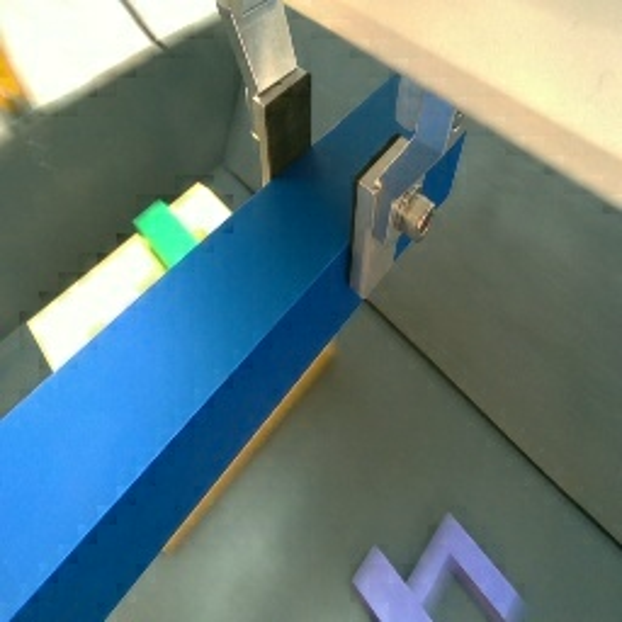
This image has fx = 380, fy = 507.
hey which is further back, the spot at pixel (440, 506) or the spot at pixel (358, 154)
Answer:
spot at pixel (440, 506)
What's the camera depth reading for the spot at pixel (511, 423)? Measure in centimetres.
Answer:
39.0
Can you tell how far the spot at pixel (555, 382) is from the camera? Measure in centimetres.
Answer:
36.7
